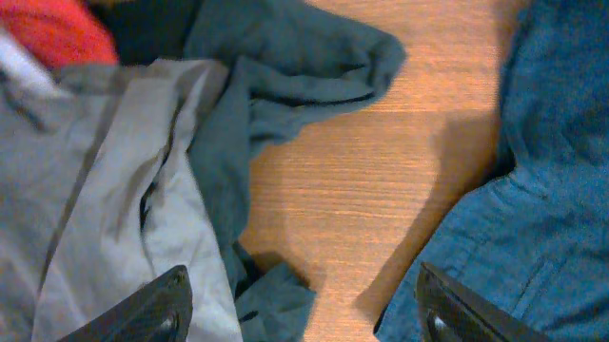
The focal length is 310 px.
To centre the cloth @ (519,243) in the photo, should the cloth @ (519,243) be slid left or right, as seen from the camera? Answer in JSON. Answer: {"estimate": "left"}
To set a cup down right next to the cloth @ (519,243), which side of the image should it go on, left or right? Answer in JSON. Answer: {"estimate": "right"}
